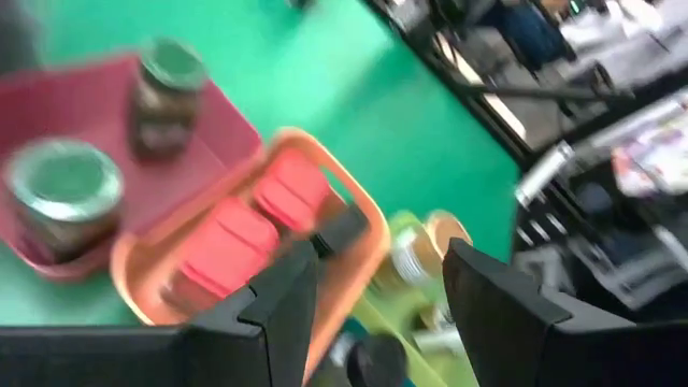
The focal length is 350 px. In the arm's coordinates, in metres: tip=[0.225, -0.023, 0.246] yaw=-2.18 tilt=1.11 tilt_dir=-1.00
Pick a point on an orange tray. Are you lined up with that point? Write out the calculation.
Orange tray: at (144, 261)
Going straight down, the gripper lands at: (175, 365)
Error right in the picture ≈ -0.046 m
Error up in the picture ≈ 0.063 m
Picture right, in the arm's axes = (cos(yaw), sin(yaw)) = (cos(-2.18), sin(-2.18)) = (-0.572, -0.820)
Picture up, in the arm's axes = (-sin(yaw), cos(yaw)) = (0.820, -0.572)
Move = error right · picture right + error up · picture up = -0.046 · (-0.572, -0.820) + 0.063 · (0.820, -0.572) = (0.078, 0.002) m
New position = tip + move = (0.225, -0.023) + (0.078, 0.002) = (0.303, -0.021) m
Distance to move = √(0.078² + 0.002²) = 0.078 m
Lined up (within 0.02 m)? 0.078 ≥ 0.02, so no
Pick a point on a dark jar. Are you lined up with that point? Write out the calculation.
Dark jar: at (173, 75)
Going straight down, the gripper lands at: (175, 365)
Error right in the picture ≈ -0.078 m
Error up in the picture ≈ 0.160 m
Picture right, in the arm's axes = (cos(yaw), sin(yaw)) = (cos(-2.18), sin(-2.18)) = (-0.572, -0.820)
Picture up, in the arm's axes = (-sin(yaw), cos(yaw)) = (0.820, -0.572)
Move = error right · picture right + error up · picture up = -0.078 · (-0.572, -0.820) + 0.160 · (0.820, -0.572) = (0.176, -0.028) m
New position = tip + move = (0.225, -0.023) + (0.176, -0.028) = (0.401, -0.051) m
Distance to move = √(0.176² + (-0.028)²) = 0.178 m
Lined up (within 0.02 m)? 0.178 ≥ 0.02, so no
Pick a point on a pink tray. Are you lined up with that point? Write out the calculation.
Pink tray: at (70, 102)
Going straight down, the gripper lands at: (175, 365)
Error right in the picture ≈ -0.136 m
Error up in the picture ≈ 0.166 m
Picture right, in the arm's axes = (cos(yaw), sin(yaw)) = (cos(-2.18), sin(-2.18)) = (-0.572, -0.820)
Picture up, in the arm's axes = (-sin(yaw), cos(yaw)) = (0.820, -0.572)
Move = error right · picture right + error up · picture up = -0.136 · (-0.572, -0.820) + 0.166 · (0.820, -0.572) = (0.214, 0.017) m
New position = tip + move = (0.225, -0.023) + (0.214, 0.017) = (0.439, -0.006) m
Distance to move = √(0.214² + 0.017²) = 0.215 m
Lined up (within 0.02 m)? 0.215 ≥ 0.02, so no
